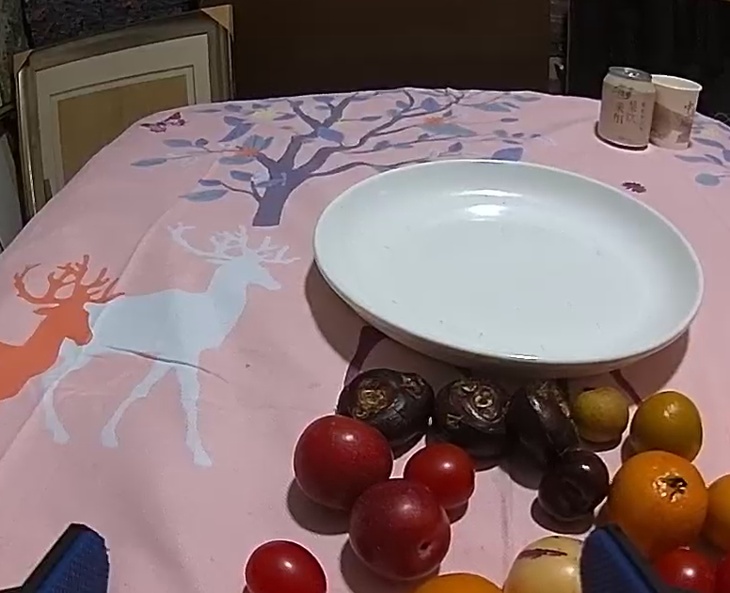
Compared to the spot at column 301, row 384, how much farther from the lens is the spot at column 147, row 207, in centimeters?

Estimated 18.9 cm.

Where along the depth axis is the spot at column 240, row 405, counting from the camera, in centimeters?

Its depth is about 29.4 cm.

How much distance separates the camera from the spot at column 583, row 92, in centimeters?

That's 138.2 cm.

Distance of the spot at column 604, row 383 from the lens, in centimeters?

About 30.1 cm from the camera.

